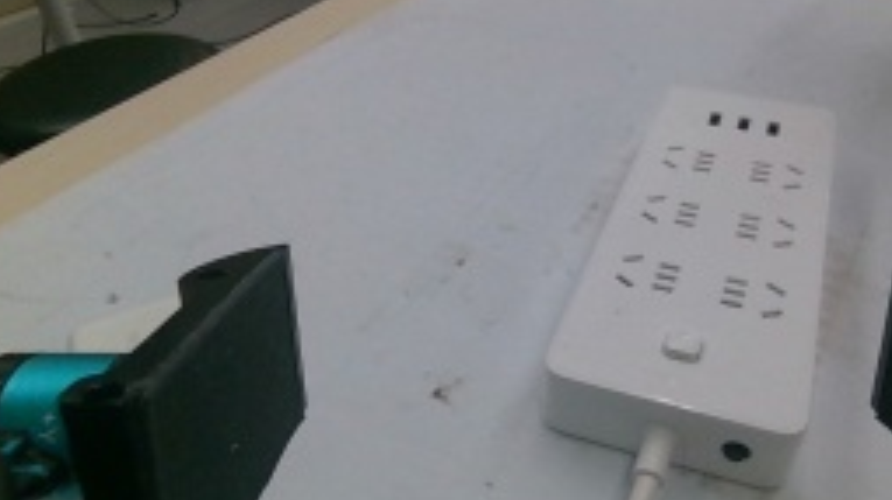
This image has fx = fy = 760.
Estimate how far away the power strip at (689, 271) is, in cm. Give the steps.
Actual size ≈ 8.5 cm
Edges: (597, 246), (820, 307)
Size in the image = sqrt((820 - 597)^2 + (307 - 246)^2) = 231 px
Depth = focal length * actual size / size in the image = 760 * 8.5 / 231 = 28.0 cm
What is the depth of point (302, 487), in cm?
25.2
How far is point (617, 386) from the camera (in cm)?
24.6
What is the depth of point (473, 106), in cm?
44.8
